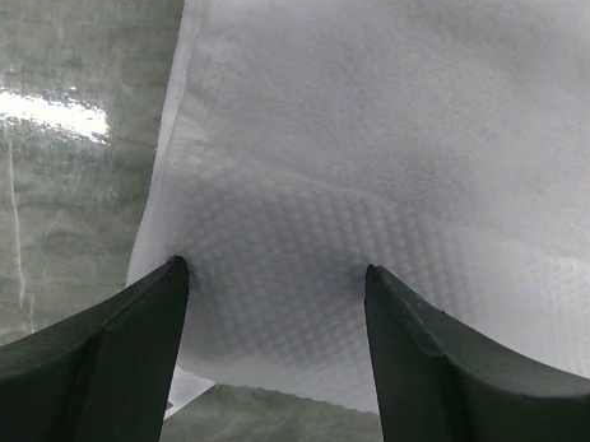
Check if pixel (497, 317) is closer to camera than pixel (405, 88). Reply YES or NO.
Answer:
NO
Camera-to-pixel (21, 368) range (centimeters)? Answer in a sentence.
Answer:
The camera sees pixel (21, 368) at a depth of 7.0 cm.
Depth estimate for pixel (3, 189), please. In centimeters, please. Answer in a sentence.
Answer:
In this image, the depth of pixel (3, 189) is roughly 13.8 cm.
